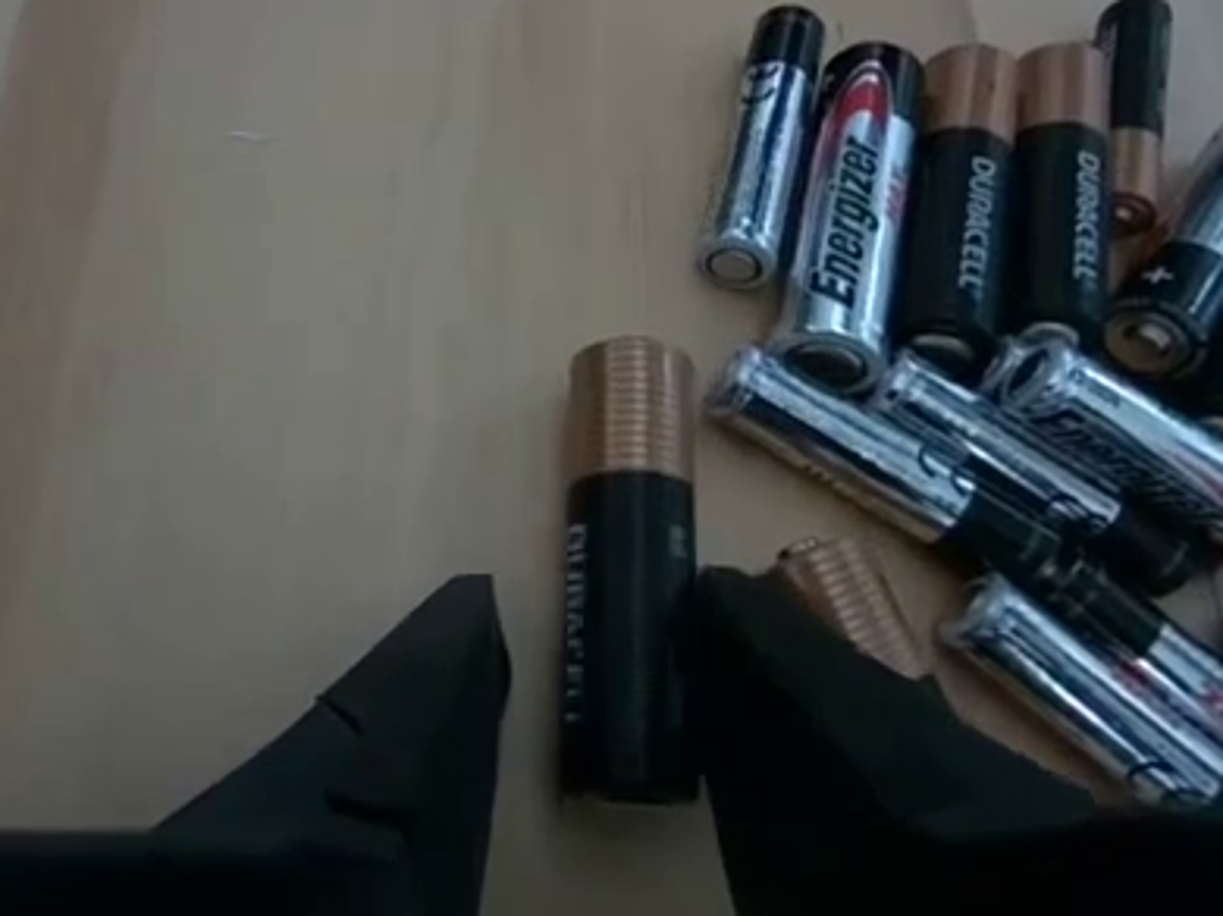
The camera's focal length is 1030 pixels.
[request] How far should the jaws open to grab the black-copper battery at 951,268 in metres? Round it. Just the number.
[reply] 0.01
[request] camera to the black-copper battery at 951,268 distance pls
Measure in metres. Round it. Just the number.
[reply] 0.12
